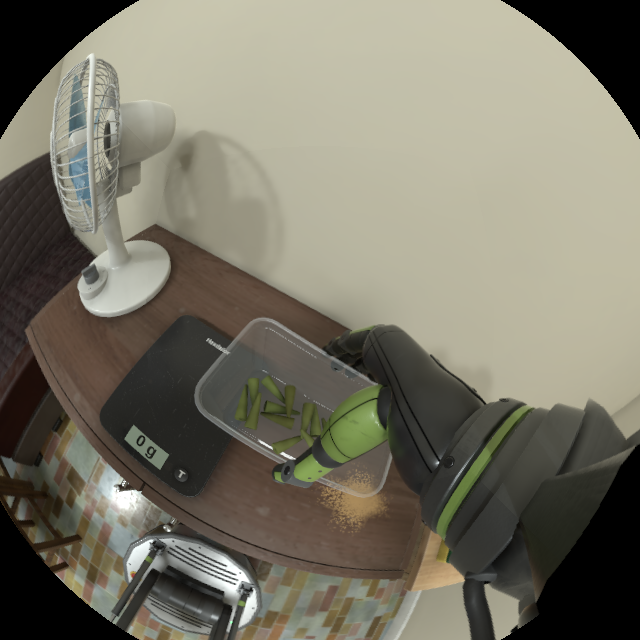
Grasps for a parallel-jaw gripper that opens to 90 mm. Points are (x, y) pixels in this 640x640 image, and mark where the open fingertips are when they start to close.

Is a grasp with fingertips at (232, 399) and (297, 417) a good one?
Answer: Yes

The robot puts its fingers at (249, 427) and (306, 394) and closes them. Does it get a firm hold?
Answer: No

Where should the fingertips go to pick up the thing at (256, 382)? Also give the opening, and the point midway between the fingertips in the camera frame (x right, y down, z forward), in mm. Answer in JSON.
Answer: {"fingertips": [[232, 393], [298, 425]], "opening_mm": 88, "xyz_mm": [-65, 107, 244]}

